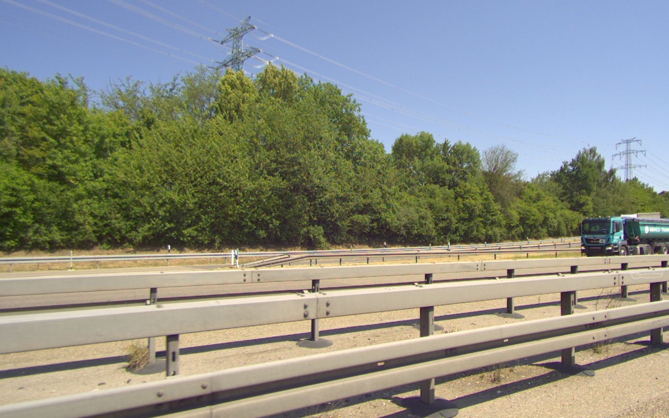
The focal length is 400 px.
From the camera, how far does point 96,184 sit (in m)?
29.2

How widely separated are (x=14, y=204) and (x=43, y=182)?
2.03 metres

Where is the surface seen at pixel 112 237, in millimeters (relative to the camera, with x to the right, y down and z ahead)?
(-16208, 1999, 30149)

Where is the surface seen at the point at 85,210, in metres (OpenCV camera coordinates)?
(-17.25, 0.12, 28.69)

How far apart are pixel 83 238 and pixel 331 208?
2011 centimetres

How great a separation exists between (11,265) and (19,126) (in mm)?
10667

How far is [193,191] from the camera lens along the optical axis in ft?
116

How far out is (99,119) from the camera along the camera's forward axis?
102ft

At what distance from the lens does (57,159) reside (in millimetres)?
27933

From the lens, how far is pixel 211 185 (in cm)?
3281

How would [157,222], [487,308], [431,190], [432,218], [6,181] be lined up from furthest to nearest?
[431,190], [432,218], [157,222], [6,181], [487,308]

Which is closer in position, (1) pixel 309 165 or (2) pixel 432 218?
(1) pixel 309 165

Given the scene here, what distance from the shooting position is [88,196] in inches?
1127

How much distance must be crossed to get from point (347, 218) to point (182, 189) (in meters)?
16.9

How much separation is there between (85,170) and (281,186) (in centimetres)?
1683

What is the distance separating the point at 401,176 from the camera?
5626 cm

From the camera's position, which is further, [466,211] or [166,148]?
[466,211]

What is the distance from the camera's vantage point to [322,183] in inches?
1576

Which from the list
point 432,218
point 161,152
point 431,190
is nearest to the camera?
point 161,152

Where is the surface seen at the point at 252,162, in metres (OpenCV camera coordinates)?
(-7.19, -3.90, 36.01)

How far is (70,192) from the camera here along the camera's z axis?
2744 centimetres

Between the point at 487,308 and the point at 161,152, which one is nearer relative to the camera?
the point at 487,308

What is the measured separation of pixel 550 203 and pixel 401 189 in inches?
1528
